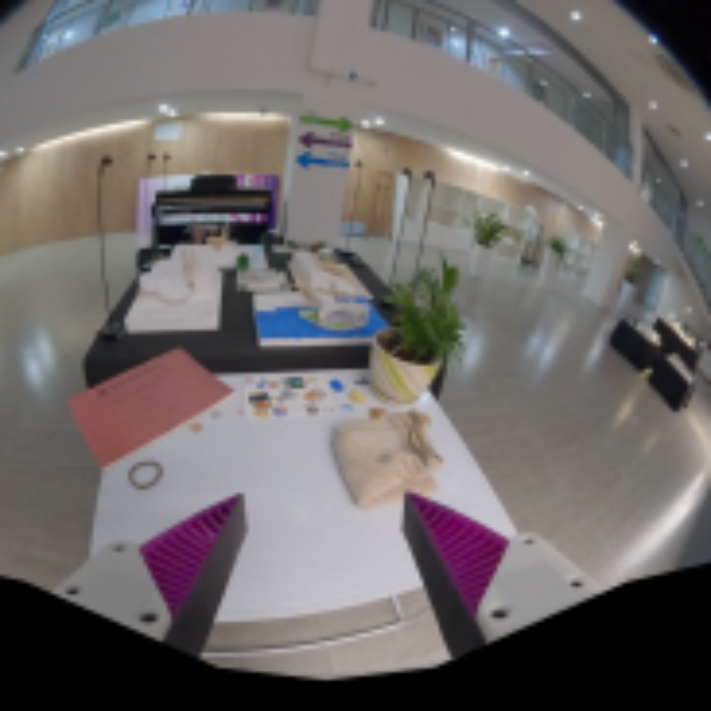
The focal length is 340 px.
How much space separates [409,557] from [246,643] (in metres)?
0.898

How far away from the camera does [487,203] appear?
19.550 ft

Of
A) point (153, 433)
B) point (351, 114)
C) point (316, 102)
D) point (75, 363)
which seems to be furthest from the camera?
point (351, 114)

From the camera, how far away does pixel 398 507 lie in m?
0.604

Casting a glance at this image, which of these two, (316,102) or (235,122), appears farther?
(235,122)

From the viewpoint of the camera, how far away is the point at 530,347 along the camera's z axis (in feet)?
11.149

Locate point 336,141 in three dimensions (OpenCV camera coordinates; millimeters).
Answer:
(-157, -2284, 3105)

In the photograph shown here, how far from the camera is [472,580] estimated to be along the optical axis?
0.081 meters

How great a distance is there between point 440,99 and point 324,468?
164.53 inches

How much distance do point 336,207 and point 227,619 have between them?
148.90 inches

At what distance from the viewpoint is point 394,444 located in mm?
689

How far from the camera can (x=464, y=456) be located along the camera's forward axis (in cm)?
75.2

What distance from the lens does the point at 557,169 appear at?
12.996ft

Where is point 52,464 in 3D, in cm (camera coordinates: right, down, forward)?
(-156.5, 55.2, 115.0)

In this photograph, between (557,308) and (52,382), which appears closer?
(52,382)

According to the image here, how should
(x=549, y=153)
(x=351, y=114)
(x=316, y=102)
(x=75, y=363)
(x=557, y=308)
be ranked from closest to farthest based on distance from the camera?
1. (x=75, y=363)
2. (x=316, y=102)
3. (x=351, y=114)
4. (x=549, y=153)
5. (x=557, y=308)

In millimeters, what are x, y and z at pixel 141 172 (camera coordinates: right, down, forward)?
(-3312, -2999, 4026)

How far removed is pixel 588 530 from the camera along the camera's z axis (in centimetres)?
146.3

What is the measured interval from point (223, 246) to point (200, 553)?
174.9cm

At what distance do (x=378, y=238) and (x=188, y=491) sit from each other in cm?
615.2

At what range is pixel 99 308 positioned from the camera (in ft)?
8.233

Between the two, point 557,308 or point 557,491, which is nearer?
point 557,491

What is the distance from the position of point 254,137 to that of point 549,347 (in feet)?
17.110
